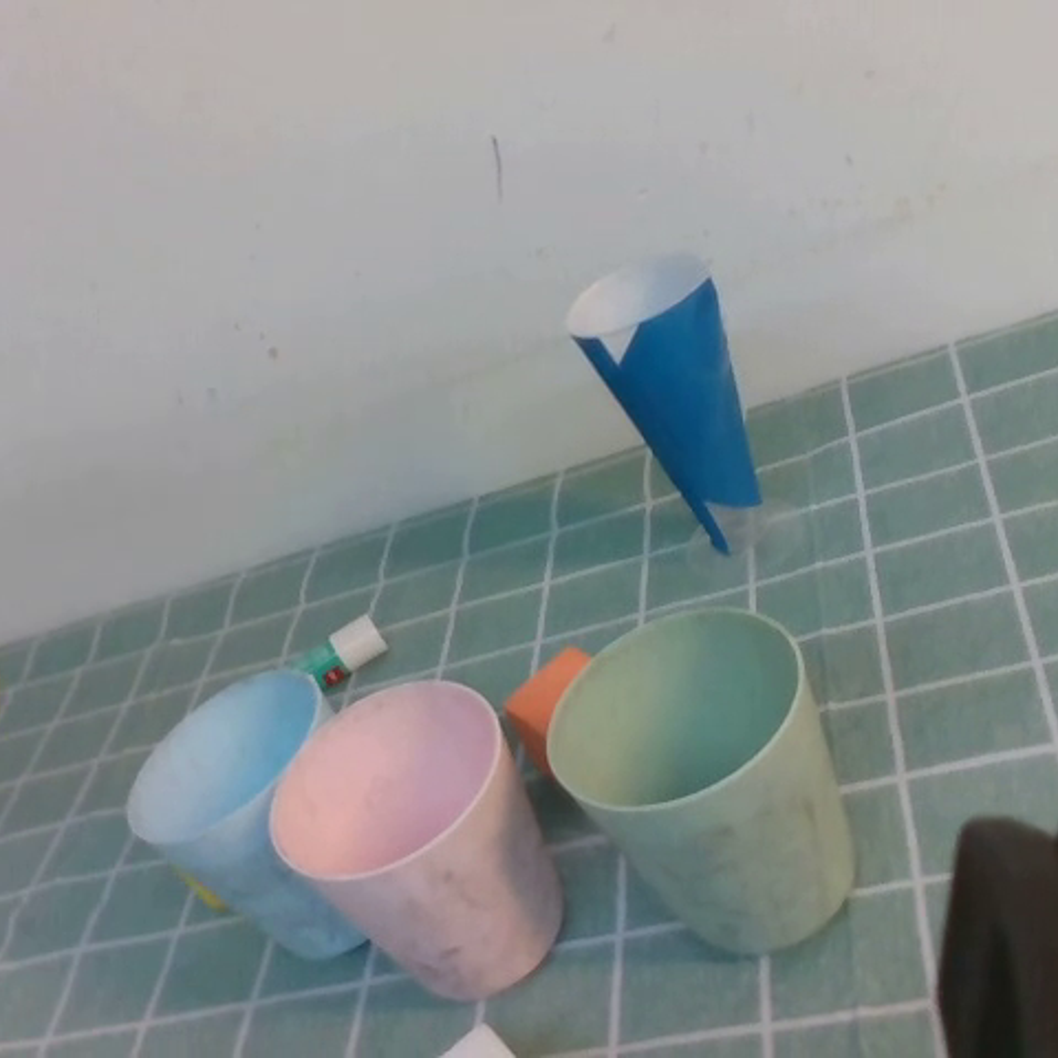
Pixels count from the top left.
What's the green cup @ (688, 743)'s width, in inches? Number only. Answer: 2.7
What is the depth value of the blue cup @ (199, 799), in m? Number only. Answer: 0.472
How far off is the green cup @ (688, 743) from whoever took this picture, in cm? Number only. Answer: 41.6
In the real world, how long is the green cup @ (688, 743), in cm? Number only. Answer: 9.9
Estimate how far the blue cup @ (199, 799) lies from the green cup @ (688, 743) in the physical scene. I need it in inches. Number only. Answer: 7.0
